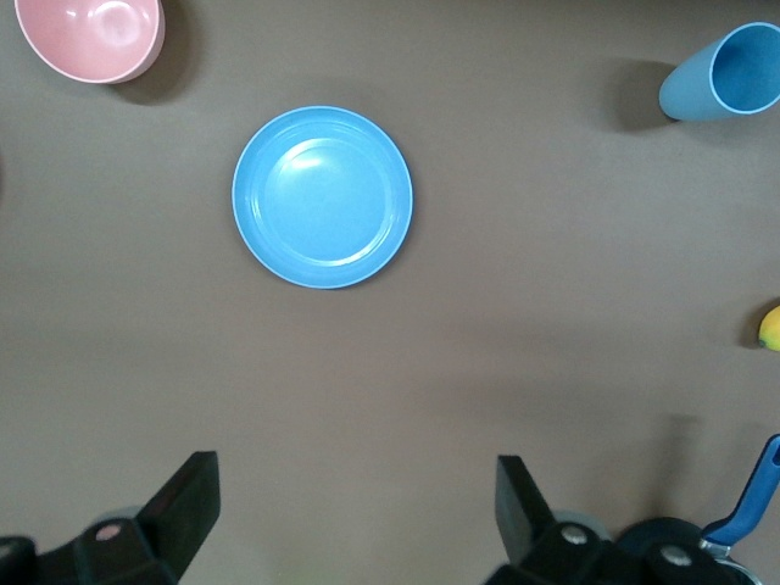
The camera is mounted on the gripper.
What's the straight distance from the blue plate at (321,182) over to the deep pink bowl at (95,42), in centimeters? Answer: 27.5 cm
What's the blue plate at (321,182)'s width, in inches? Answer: 7.9 in
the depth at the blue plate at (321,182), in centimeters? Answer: 53.4 cm
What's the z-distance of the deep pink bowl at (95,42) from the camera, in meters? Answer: 0.495 m
